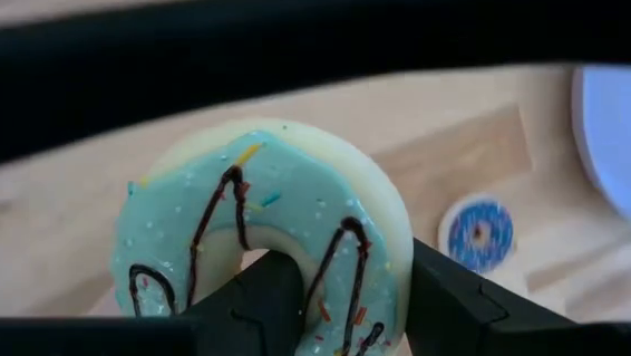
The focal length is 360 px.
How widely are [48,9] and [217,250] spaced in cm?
17.3

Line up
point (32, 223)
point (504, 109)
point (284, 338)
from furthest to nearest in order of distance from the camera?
point (504, 109) > point (32, 223) > point (284, 338)

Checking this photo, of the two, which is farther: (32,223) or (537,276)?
(537,276)

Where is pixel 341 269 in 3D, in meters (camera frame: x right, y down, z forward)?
(0.006, 0.021, 0.081)

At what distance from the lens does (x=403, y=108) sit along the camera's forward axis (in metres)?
0.219

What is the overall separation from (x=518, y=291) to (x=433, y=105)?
5.78 inches

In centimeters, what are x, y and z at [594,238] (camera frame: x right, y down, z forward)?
(20.4, 4.4, 25.8)

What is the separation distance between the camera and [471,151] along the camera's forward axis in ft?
0.757

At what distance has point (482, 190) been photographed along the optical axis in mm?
235

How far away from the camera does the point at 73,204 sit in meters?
0.189

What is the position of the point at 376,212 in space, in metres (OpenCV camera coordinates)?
(0.014, 0.008, 0.081)

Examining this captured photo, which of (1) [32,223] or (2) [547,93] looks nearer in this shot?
(1) [32,223]

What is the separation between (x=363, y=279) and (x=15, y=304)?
0.675 feet

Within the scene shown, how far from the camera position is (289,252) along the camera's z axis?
8.7 cm

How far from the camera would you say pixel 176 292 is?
88 millimetres

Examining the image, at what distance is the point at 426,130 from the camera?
0.223m

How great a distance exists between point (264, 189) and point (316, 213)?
13 millimetres

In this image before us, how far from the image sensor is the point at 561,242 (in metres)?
0.253

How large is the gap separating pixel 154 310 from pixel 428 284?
0.068m

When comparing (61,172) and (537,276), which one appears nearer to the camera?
(61,172)

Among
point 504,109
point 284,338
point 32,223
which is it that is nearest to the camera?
point 284,338

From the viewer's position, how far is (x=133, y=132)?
0.627ft

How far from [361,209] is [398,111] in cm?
15.2
